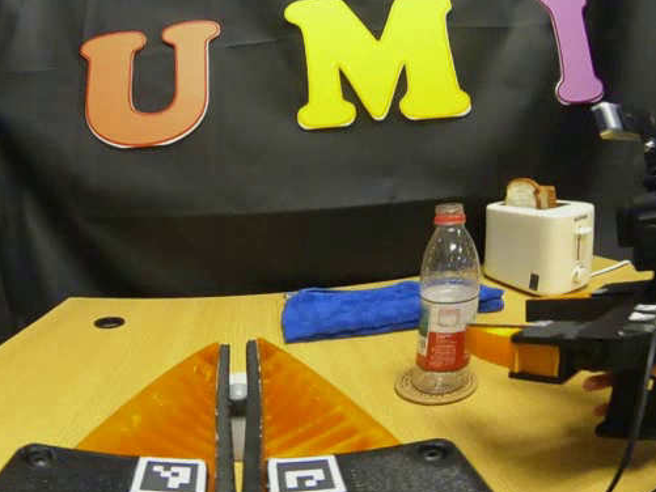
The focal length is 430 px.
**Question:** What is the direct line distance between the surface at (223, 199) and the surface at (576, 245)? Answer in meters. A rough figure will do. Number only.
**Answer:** 0.63

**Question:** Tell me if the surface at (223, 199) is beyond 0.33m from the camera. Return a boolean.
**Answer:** True

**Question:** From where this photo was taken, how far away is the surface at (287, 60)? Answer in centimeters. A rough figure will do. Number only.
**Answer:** 72

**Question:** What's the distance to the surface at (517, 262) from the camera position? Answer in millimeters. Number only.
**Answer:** 684

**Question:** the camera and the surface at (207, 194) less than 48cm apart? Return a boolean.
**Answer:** False

